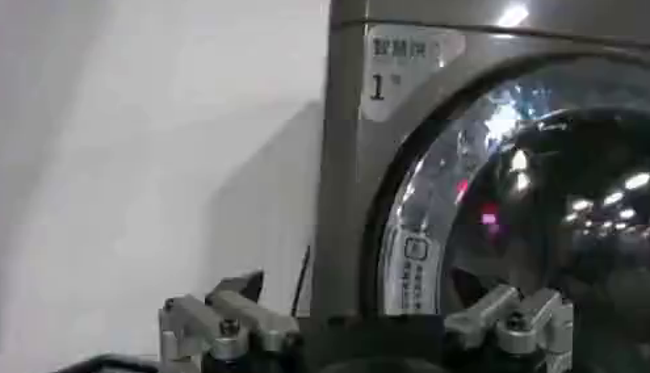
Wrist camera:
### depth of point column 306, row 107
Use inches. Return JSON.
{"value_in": 50.0}

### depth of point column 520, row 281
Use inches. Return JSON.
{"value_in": 22.9}

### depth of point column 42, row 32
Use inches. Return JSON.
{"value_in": 51.4}

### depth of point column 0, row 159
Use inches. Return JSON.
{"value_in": 50.9}

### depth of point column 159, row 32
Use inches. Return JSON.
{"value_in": 51.0}

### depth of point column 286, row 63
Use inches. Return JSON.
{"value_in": 50.3}

